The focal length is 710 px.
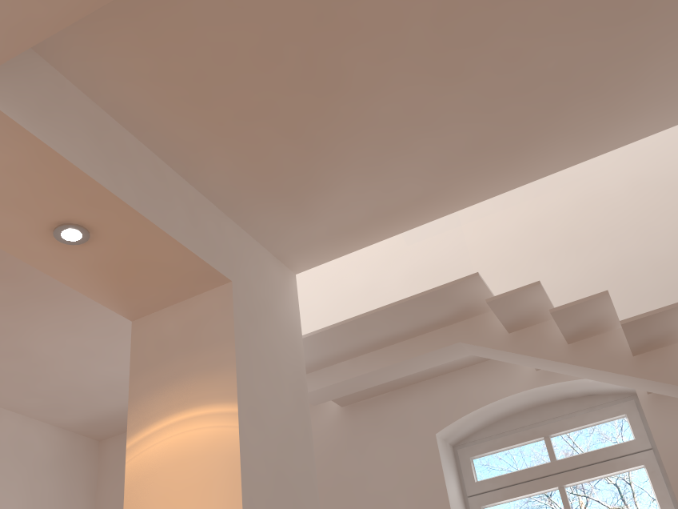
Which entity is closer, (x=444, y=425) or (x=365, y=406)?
(x=444, y=425)

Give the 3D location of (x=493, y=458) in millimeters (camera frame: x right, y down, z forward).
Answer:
(1449, 1905, 6578)

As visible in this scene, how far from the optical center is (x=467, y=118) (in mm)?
3368

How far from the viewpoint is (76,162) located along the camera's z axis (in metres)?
2.77

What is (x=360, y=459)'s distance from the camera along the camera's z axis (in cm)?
490

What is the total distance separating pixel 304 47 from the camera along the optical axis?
292 cm

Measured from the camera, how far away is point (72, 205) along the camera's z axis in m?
2.94

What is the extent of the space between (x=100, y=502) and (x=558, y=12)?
198 inches

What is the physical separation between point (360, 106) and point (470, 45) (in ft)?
1.82

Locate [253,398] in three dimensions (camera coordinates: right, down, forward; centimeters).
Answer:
(-40, 68, 334)

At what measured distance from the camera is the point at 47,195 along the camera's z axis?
9.44ft

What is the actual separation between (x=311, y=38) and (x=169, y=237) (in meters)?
1.08

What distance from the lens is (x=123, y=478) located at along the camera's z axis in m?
5.79

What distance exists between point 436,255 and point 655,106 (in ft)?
7.27

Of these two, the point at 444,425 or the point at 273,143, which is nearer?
the point at 273,143

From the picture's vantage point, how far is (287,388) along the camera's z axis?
368 centimetres

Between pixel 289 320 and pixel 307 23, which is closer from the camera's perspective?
pixel 307 23

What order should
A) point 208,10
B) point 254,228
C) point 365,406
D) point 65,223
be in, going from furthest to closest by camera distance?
point 365,406, point 254,228, point 65,223, point 208,10

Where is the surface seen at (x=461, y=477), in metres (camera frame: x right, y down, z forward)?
(0.85, 1.54, 4.87)

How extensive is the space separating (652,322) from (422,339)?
1.39m

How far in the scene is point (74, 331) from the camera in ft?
14.9

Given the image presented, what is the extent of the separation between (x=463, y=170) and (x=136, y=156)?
163 centimetres

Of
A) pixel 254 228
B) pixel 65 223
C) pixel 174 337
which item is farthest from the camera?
pixel 254 228
